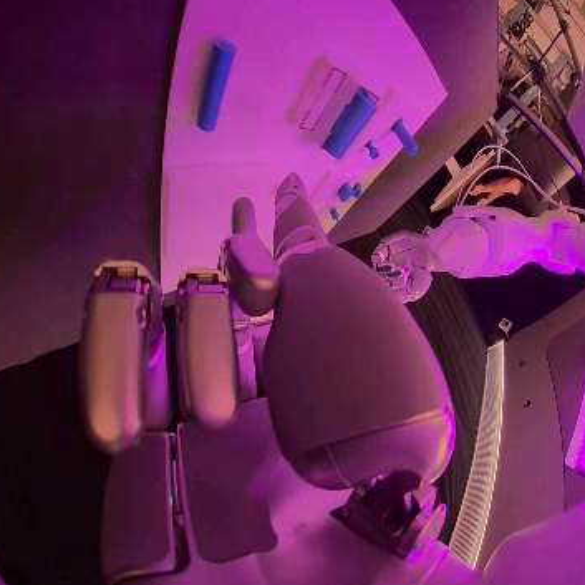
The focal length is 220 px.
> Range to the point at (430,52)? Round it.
16 cm from the camera.
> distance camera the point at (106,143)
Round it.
The point at (106,143) sits about 10 cm away.
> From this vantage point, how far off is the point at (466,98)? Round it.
Maybe 29 cm.
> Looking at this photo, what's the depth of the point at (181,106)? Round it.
It's about 11 cm away.
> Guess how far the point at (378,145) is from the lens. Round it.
Its depth is about 28 cm.
